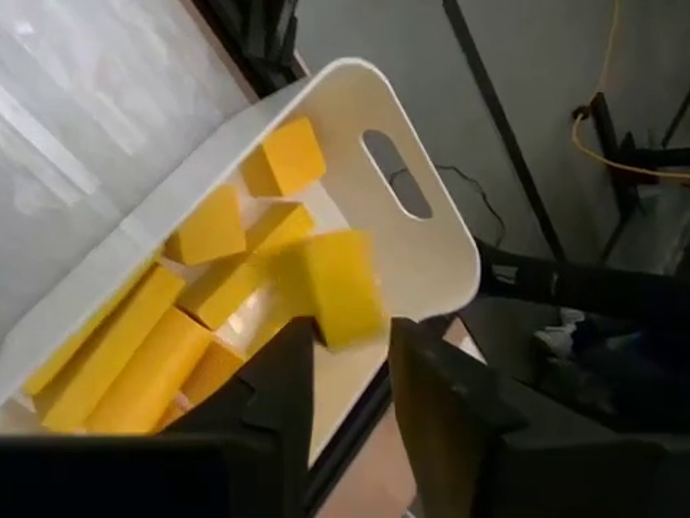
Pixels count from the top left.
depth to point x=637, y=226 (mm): 2864
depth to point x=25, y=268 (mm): 184
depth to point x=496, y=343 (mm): 2033
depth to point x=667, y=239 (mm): 3193
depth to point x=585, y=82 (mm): 2245
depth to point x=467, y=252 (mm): 245
